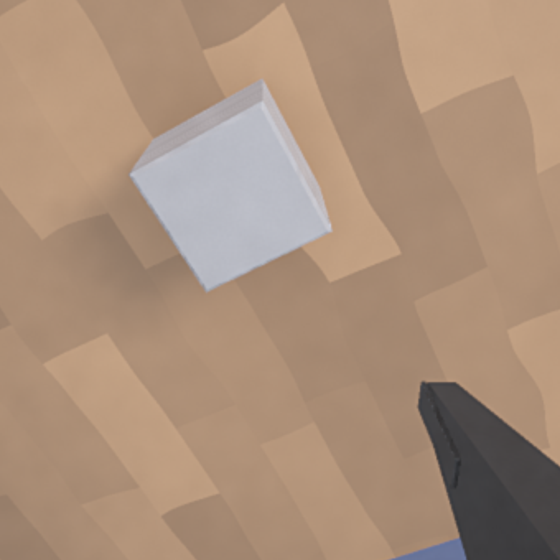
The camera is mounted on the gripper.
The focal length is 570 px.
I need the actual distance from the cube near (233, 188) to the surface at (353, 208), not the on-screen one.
65 millimeters
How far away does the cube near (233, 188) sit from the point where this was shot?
163 millimeters
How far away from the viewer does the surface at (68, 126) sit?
195 millimeters
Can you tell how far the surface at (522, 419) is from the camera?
263 millimeters
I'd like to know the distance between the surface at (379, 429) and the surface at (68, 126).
182 millimeters
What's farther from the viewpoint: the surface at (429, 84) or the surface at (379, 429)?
the surface at (379, 429)
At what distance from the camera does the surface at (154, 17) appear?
180 millimeters
